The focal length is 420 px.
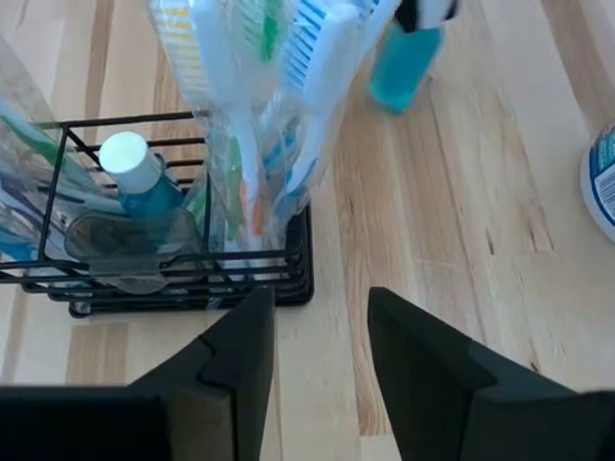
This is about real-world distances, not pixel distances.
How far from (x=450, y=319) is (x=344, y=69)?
19.1cm

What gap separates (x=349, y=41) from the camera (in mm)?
96

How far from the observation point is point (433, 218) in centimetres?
27.6

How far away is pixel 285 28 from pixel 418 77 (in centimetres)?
19.7

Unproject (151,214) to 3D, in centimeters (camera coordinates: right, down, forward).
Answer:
(-8.0, -0.8, 21.0)

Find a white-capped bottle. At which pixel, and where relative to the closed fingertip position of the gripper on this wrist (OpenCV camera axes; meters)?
[135, 173], offset (-0.083, -0.045, 0.078)

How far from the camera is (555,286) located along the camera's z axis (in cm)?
25.8

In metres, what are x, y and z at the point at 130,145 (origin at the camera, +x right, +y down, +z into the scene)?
(-0.083, -0.040, 0.189)

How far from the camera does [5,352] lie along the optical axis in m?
0.252

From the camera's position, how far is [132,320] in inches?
10.14

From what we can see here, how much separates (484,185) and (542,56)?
0.119 meters

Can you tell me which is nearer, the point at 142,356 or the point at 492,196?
the point at 142,356

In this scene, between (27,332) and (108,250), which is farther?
(27,332)

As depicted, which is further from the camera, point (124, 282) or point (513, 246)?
point (513, 246)

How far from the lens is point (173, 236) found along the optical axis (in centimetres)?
18.6

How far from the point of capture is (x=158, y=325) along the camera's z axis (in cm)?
25.6

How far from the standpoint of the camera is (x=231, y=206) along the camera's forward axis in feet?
0.525

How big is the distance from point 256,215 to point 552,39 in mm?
295

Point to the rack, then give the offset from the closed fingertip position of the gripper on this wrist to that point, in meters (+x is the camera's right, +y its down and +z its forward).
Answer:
[292, 277], offset (-0.012, 0.005, 0.103)
